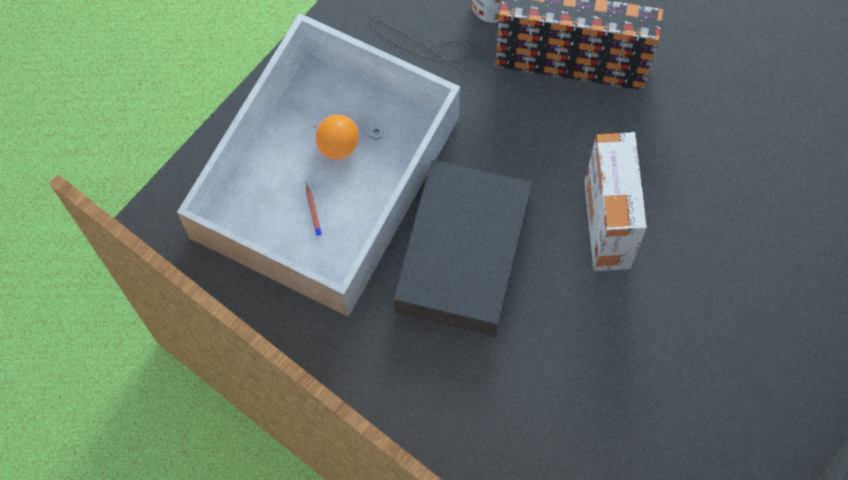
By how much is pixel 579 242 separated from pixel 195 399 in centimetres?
97.4

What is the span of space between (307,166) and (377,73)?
197mm

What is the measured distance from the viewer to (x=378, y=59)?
2.35 meters

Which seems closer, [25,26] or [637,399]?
[637,399]

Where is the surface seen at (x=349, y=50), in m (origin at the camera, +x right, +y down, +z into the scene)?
(-0.125, -0.318, 2.369)

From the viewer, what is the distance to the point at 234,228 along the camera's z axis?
7.721 feet

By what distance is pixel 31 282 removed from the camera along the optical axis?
299.4 cm

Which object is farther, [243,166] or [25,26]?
[25,26]

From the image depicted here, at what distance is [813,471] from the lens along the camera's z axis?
7.246ft

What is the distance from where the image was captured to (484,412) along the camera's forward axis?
224.6 cm

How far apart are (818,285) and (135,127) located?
1.55m

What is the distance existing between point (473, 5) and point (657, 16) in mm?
352

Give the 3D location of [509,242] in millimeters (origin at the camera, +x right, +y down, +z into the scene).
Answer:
(137, 4, 2266)

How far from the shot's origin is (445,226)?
2276mm

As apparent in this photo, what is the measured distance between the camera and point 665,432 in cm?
223.2

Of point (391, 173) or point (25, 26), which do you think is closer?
point (391, 173)

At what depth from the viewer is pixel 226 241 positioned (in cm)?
225.1
